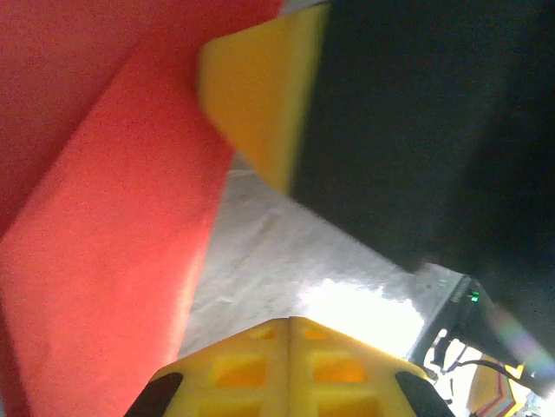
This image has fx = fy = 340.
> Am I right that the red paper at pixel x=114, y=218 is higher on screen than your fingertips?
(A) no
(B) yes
B
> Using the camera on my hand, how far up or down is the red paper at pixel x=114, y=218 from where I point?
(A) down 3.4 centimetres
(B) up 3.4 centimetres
B
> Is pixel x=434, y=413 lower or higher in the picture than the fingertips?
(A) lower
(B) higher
A
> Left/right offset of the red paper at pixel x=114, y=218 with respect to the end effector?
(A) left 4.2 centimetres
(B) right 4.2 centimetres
A
